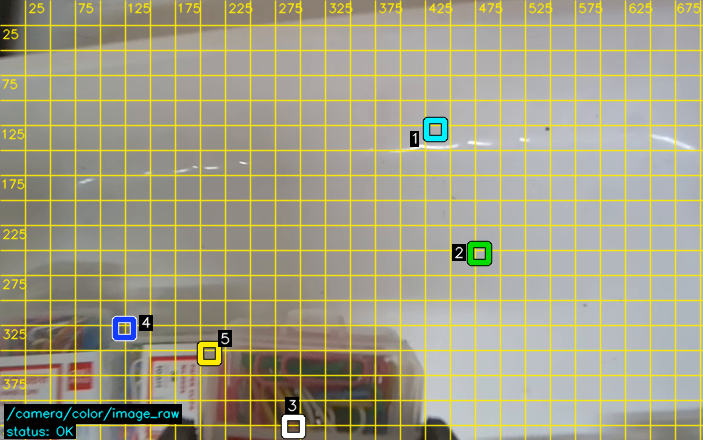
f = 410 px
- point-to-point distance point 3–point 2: 5 in
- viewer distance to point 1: 7 in
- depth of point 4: 7 in
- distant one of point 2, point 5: Point 2
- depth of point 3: 3 in
